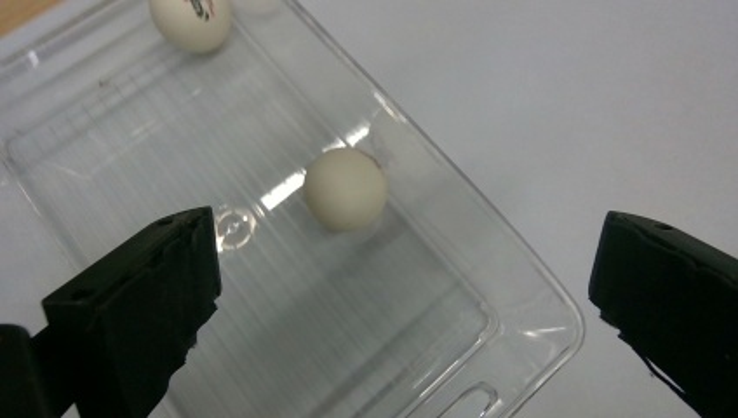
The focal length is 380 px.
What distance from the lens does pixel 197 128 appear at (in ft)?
0.704

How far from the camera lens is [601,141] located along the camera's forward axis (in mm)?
217

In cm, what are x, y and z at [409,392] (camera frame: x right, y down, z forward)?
(2.0, 8.9, 18.4)

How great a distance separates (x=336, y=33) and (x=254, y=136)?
0.268 ft

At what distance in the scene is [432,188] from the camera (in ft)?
0.685

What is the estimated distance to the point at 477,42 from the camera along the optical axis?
0.759 ft

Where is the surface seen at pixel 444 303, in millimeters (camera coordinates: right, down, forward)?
(39, 48, 194)

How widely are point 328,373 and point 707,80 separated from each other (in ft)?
0.916

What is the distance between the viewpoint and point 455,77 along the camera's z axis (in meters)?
0.225

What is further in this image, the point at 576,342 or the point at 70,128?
the point at 70,128

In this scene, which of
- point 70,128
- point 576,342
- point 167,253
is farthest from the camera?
point 70,128

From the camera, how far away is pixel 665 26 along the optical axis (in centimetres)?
23.7

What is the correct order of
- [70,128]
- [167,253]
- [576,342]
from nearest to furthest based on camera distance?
[167,253] < [576,342] < [70,128]

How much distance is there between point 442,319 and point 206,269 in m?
0.139

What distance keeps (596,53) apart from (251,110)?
21.2 cm

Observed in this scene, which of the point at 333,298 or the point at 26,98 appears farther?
the point at 26,98

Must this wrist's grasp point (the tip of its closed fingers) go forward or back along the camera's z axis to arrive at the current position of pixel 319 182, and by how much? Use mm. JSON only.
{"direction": "forward", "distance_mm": 72}

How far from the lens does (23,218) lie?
0.201m

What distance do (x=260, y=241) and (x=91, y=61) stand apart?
152 millimetres

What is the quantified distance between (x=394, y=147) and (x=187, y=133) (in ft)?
0.386

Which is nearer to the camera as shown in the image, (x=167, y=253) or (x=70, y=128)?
(x=167, y=253)

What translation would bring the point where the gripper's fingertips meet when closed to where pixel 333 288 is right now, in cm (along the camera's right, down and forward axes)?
(-2.8, 3.3, 8.1)

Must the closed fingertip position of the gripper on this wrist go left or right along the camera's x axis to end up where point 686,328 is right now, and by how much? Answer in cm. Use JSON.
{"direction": "right", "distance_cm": 4.3}

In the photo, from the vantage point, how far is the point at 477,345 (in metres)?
0.190

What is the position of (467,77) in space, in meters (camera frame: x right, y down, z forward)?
(0.059, -0.079, 0.226)

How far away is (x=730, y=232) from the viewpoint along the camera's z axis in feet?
0.676

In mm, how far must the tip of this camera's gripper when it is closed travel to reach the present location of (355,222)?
75
